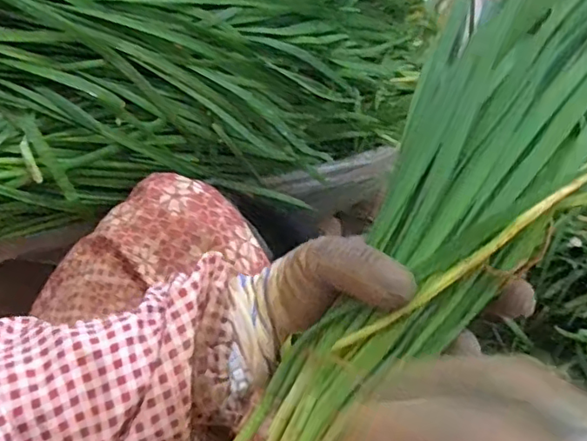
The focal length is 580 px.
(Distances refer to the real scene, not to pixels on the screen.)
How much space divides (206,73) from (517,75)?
9.74 inches

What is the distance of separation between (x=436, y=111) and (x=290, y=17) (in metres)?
0.231

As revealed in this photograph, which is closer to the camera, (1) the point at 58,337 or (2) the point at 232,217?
(1) the point at 58,337

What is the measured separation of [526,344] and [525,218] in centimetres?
56.1

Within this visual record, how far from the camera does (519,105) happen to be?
318 mm

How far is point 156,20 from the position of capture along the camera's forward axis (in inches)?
18.35

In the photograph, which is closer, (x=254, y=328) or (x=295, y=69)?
(x=254, y=328)

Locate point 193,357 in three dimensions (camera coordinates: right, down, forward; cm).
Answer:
(-5.4, 7.2, 30.9)

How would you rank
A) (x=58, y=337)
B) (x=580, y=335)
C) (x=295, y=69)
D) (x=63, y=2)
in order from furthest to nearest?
(x=580, y=335) → (x=295, y=69) → (x=63, y=2) → (x=58, y=337)

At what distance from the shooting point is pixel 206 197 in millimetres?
439

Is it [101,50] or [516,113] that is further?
[101,50]

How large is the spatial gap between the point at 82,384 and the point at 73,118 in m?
0.225

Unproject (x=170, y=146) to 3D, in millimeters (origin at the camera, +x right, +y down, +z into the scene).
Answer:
(-102, -62, 475)

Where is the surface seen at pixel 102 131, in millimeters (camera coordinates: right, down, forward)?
(-148, -69, 439)

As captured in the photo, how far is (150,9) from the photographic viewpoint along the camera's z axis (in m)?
0.465

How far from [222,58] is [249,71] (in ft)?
0.088

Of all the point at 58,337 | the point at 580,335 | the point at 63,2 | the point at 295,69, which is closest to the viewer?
the point at 58,337

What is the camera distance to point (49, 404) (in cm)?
28.8

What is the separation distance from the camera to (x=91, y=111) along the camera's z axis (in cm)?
45.8

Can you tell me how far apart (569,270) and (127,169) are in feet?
1.799

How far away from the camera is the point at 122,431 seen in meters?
0.302

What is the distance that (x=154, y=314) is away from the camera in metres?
0.328

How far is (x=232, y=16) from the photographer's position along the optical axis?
0.491m
